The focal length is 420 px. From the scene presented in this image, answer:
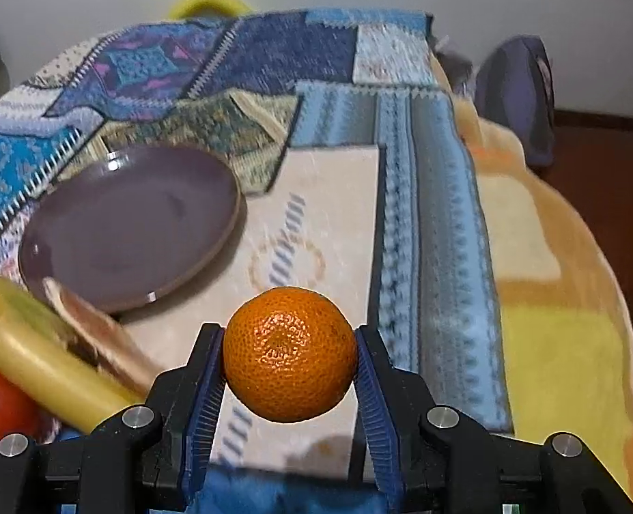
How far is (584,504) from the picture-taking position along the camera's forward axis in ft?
0.184

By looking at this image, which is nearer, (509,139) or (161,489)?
(161,489)

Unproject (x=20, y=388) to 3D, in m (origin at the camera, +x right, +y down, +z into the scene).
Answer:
(-0.162, 0.076, 0.184)

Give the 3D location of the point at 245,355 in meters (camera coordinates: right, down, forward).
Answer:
(-0.018, 0.025, 0.105)

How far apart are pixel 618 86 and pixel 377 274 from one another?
1835 millimetres

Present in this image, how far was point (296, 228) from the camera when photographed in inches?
12.63

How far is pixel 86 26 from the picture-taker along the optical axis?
117.8 cm

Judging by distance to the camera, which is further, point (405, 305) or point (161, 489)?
point (405, 305)

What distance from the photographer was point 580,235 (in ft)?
1.146

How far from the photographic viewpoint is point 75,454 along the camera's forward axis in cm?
6.7

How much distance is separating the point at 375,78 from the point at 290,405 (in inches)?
18.54

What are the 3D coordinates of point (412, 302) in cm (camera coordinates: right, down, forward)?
(6.3, 3.0, 27.5)

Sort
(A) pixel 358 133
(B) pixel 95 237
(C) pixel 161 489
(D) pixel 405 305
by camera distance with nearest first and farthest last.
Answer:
(C) pixel 161 489 → (D) pixel 405 305 → (B) pixel 95 237 → (A) pixel 358 133

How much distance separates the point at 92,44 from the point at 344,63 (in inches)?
16.20

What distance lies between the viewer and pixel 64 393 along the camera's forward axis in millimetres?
183

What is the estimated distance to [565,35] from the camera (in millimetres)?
1244

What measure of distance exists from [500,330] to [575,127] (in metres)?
1.760

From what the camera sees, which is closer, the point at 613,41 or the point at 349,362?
the point at 349,362

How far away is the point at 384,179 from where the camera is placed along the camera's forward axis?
0.354 m

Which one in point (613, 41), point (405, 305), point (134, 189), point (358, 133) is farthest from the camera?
point (613, 41)

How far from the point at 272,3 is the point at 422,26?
84.8cm

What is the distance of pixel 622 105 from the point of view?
1450 mm

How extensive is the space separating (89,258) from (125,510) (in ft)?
0.957
